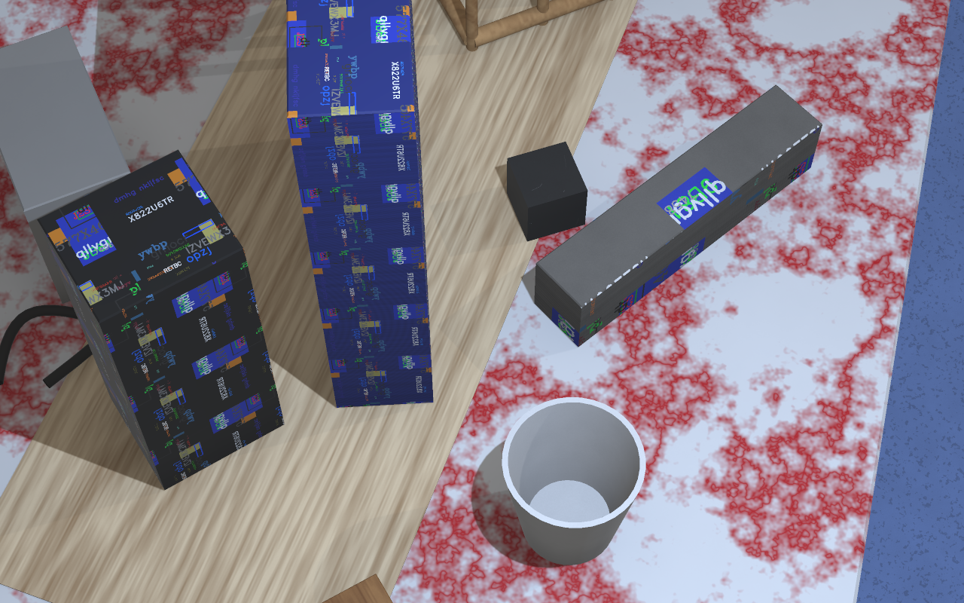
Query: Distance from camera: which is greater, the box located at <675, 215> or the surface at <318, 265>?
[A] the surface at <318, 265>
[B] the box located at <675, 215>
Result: [B] the box located at <675, 215>
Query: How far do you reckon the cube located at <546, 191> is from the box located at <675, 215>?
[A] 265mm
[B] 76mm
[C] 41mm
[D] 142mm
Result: [B] 76mm
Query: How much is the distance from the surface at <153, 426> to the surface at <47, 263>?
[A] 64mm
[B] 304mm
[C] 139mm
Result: [C] 139mm
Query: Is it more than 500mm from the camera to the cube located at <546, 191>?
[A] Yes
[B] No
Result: [A] Yes
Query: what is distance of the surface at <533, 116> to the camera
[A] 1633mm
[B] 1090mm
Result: [B] 1090mm
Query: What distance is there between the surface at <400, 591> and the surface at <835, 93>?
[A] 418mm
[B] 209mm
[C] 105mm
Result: [A] 418mm
